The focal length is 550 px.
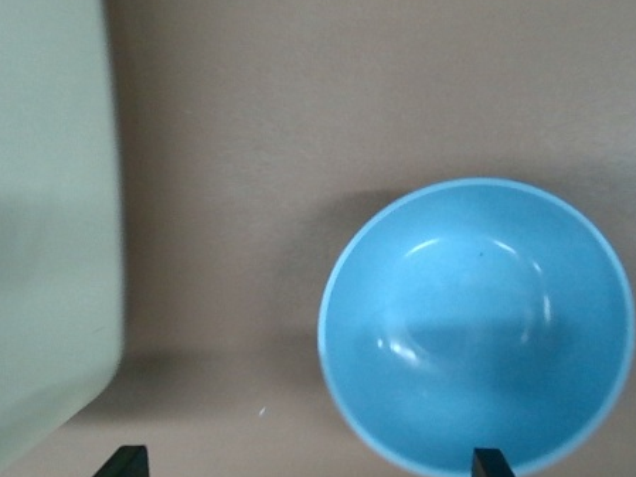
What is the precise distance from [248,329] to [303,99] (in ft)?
0.401

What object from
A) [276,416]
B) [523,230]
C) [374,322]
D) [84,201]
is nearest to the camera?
[84,201]

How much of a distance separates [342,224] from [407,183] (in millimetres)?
39

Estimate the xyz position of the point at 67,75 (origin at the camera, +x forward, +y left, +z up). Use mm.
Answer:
(223, 98, 63)

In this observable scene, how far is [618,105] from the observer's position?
0.875 ft

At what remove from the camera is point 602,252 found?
23.0 cm

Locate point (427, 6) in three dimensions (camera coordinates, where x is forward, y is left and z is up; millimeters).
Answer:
(270, -53, 112)

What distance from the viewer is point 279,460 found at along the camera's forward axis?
29.9 centimetres

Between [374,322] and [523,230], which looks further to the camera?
[374,322]

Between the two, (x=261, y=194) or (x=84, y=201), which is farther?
(x=261, y=194)

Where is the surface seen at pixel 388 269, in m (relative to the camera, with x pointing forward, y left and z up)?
(0.273, -0.035, -0.016)

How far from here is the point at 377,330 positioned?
276 mm

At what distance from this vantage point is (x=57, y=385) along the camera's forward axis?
0.717ft

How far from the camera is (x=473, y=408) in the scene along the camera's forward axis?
0.882ft

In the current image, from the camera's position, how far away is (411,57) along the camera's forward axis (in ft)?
0.895

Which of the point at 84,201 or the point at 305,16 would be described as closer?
the point at 84,201

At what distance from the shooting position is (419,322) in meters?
0.279

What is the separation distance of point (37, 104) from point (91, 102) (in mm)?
39

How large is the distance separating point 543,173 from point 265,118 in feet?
0.467

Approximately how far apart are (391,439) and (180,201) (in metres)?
0.159

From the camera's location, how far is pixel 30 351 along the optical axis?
19.7cm

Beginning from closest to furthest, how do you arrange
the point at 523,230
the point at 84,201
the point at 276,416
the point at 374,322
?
the point at 84,201 → the point at 523,230 → the point at 374,322 → the point at 276,416

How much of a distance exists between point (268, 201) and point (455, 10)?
0.429ft
